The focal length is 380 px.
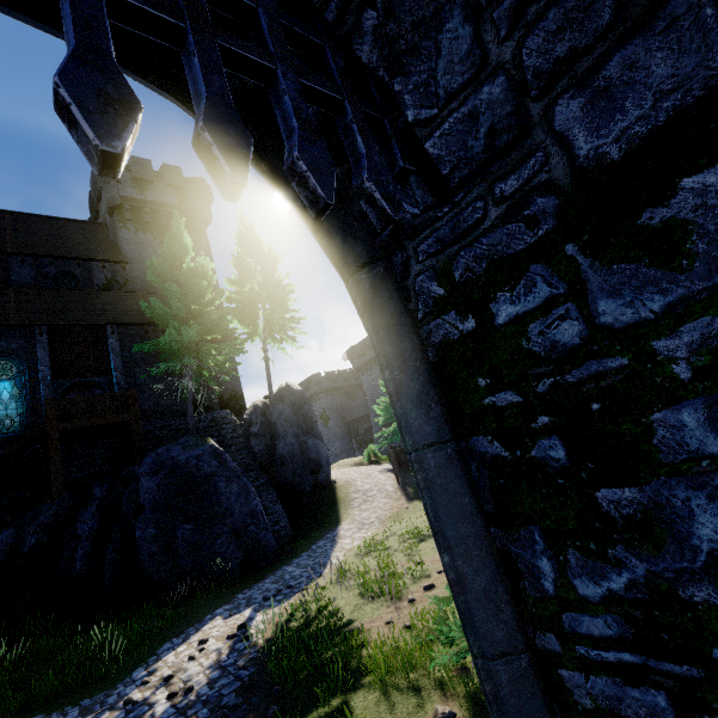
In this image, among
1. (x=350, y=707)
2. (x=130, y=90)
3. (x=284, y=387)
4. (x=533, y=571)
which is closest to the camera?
(x=130, y=90)

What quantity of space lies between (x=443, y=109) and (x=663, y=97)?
1.11 metres

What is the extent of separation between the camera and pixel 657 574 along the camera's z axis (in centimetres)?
189

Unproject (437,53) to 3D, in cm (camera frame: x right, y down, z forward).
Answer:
(46, -177, 224)

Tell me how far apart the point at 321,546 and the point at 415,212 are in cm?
1704

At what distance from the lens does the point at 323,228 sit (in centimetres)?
304

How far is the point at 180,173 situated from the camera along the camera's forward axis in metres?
30.2

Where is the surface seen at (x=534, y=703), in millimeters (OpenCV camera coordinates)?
(1068, 2096, 2310)

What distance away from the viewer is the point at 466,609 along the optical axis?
2.51 meters

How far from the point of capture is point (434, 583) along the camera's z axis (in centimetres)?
882

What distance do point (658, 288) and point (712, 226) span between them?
30 centimetres

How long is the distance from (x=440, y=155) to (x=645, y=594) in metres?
2.72

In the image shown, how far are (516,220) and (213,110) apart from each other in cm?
172

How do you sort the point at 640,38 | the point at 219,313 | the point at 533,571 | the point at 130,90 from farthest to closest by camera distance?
the point at 219,313 → the point at 533,571 → the point at 640,38 → the point at 130,90

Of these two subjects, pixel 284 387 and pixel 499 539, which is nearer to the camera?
pixel 499 539

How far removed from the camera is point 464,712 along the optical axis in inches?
179

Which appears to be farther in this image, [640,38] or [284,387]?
[284,387]

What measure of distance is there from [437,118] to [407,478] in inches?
947

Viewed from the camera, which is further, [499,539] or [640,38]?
[499,539]

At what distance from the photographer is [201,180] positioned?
31160 mm

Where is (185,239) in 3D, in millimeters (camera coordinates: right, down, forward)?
(-9649, -6639, 21291)

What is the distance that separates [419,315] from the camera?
293 cm

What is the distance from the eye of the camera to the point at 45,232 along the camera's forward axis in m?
25.2
